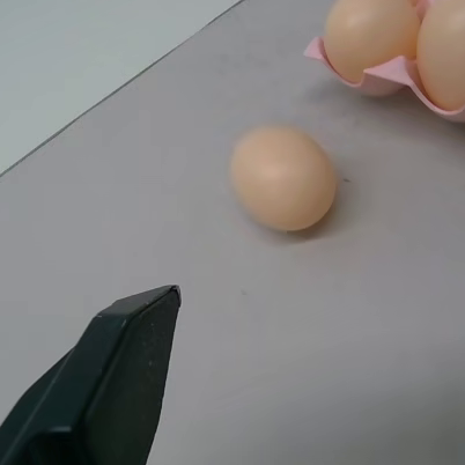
**Question:** Ignore everything else; how wide is the loose egg? Report lengths in m. A rough figure will do. Leave out the unit.
**Answer:** 0.04

